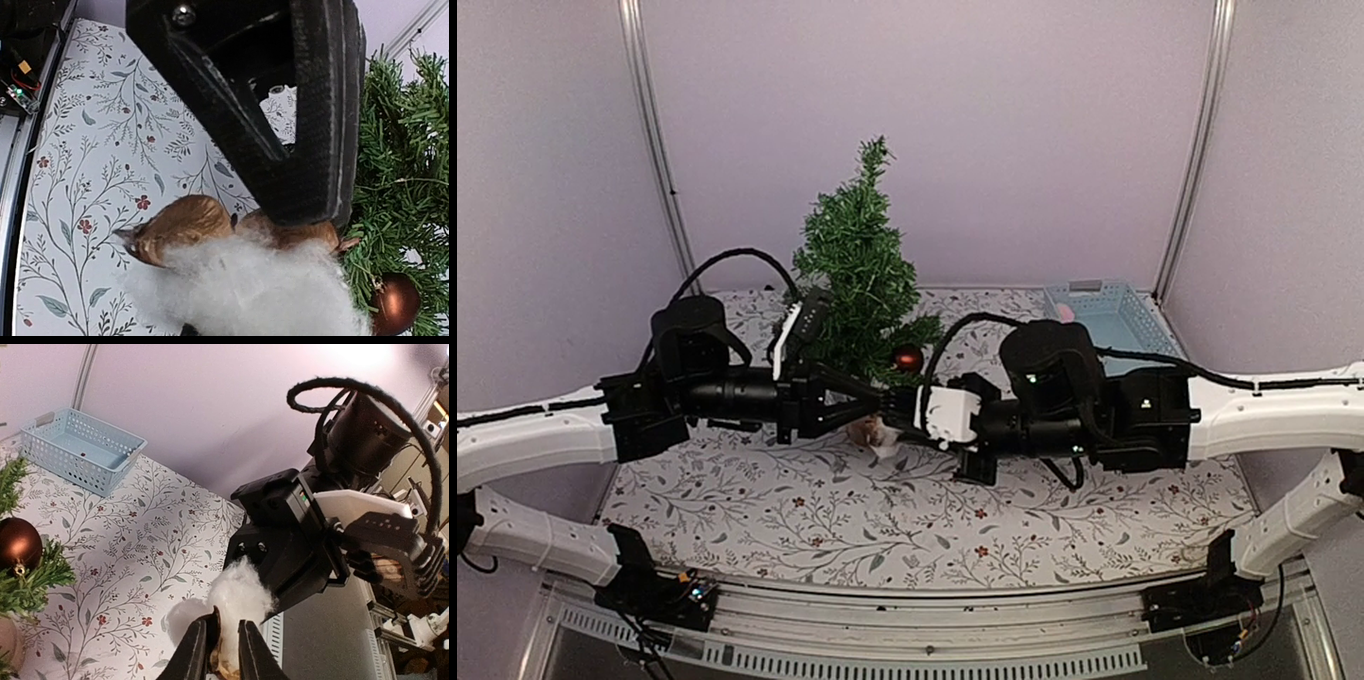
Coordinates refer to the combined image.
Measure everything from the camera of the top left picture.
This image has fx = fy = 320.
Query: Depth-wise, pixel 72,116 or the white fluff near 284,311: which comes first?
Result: The white fluff near 284,311
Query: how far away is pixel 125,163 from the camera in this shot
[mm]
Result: 388 millimeters
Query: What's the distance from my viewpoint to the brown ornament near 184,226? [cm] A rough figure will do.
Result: 8 centimeters
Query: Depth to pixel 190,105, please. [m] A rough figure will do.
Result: 0.09 meters
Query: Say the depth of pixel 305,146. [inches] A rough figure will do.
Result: 3 inches
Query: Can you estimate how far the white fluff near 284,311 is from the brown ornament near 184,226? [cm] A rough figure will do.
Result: 3 centimeters
